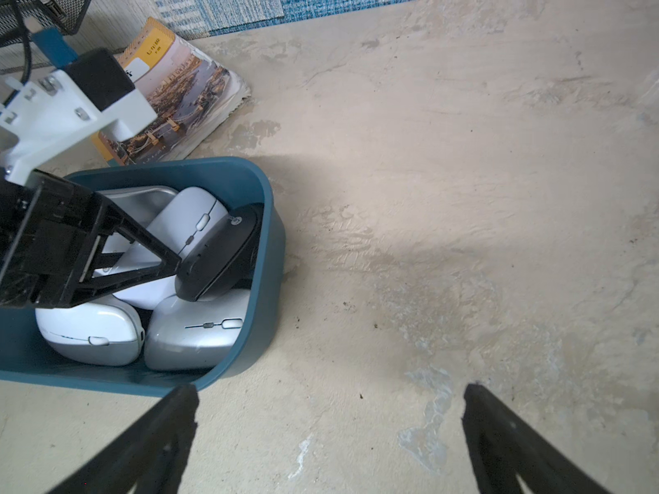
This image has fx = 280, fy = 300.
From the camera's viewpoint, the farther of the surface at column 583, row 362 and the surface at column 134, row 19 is the surface at column 134, row 19.
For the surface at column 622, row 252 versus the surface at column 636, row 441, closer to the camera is the surface at column 636, row 441.
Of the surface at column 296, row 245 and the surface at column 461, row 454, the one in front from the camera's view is the surface at column 461, row 454.
